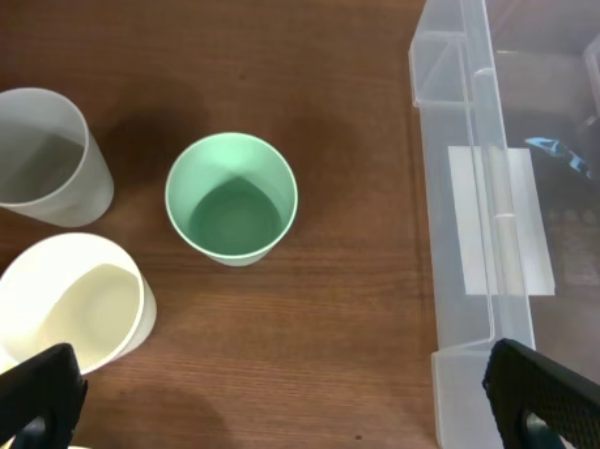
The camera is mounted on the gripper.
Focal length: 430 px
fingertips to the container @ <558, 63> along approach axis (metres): 0.346
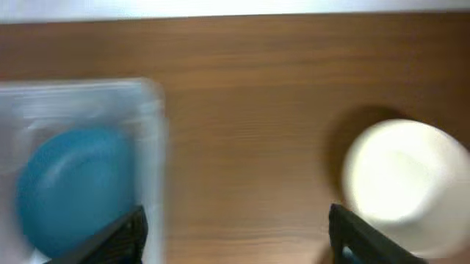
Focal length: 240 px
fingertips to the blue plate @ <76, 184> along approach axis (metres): 0.240
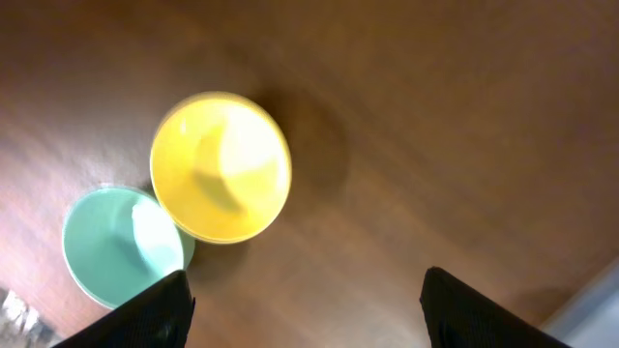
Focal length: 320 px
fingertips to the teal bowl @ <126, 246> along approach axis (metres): 0.202
